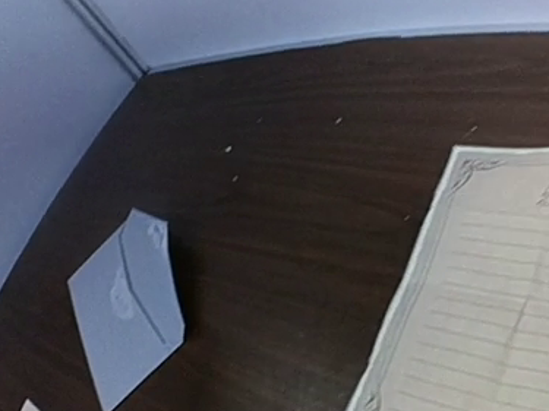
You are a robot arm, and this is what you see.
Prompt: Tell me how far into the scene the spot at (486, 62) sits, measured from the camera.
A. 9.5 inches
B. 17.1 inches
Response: B

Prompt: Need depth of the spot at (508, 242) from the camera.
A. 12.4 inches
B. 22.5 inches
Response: A

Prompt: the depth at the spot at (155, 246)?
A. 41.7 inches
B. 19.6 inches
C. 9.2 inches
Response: B

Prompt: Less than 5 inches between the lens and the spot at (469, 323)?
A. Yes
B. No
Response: B

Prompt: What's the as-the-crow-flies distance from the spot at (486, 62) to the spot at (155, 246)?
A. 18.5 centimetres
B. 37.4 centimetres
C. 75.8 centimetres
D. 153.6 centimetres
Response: B

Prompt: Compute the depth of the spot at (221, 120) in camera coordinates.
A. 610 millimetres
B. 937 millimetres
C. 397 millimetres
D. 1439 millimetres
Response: A

